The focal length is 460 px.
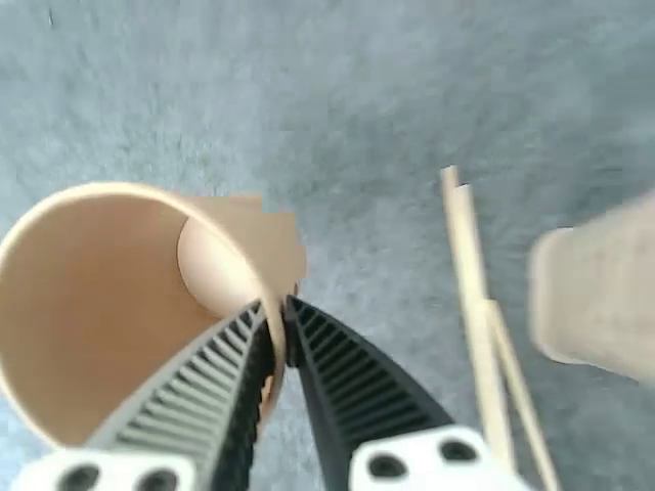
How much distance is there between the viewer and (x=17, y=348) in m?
0.136

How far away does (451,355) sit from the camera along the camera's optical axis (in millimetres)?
276

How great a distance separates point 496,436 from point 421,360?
0.056 m

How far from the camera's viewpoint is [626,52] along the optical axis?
0.270 m

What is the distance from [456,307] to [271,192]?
133 mm

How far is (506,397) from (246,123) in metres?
0.225

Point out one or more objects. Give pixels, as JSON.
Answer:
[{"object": "paper cup", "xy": [92, 297]}]

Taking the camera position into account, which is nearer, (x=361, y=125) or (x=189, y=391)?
(x=189, y=391)

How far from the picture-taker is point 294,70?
293 millimetres

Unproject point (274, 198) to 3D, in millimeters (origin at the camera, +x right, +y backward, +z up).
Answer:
(-28, -291, 28)

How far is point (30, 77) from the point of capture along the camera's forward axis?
0.299m

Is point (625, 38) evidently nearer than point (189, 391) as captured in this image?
No

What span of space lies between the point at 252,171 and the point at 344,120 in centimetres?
6.6

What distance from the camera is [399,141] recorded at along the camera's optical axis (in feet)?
0.962

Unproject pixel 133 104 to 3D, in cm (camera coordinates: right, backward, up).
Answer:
(-11.8, -29.6, 8.8)

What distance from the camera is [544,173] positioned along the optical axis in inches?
10.78

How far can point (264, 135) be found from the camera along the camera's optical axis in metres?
0.292

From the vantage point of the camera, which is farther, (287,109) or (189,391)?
(287,109)
